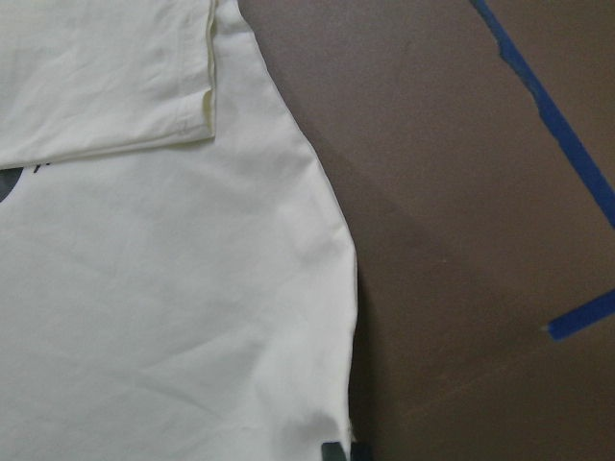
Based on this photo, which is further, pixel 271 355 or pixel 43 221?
pixel 43 221

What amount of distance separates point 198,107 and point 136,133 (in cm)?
4.2

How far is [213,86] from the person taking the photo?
0.885 feet

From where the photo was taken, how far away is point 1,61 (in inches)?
11.76

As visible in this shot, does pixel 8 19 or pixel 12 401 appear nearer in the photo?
pixel 12 401

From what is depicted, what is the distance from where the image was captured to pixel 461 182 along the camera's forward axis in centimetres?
23.9

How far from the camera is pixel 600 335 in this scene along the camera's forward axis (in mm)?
218

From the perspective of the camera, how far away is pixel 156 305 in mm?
259

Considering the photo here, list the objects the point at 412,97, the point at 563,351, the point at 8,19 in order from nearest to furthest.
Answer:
the point at 563,351
the point at 412,97
the point at 8,19

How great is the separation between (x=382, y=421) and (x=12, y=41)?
33.6 centimetres

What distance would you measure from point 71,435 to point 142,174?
0.159 meters

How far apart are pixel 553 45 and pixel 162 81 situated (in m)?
0.227

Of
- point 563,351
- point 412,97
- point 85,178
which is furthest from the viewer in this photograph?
point 85,178

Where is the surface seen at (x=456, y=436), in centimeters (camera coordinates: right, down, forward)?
(7.4, 10.4, 22.3)

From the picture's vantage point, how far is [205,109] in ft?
0.881

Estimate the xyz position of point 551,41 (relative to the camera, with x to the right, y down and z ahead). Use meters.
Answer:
(0.132, -0.102, 0.241)

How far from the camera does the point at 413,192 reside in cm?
24.3

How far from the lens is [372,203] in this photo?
0.246 meters

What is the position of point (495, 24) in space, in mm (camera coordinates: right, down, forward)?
(104, -114, 247)

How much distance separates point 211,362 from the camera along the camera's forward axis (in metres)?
0.249

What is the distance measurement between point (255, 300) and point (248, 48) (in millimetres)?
151

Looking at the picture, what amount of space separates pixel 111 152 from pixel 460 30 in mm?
219

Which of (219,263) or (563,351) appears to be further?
(219,263)
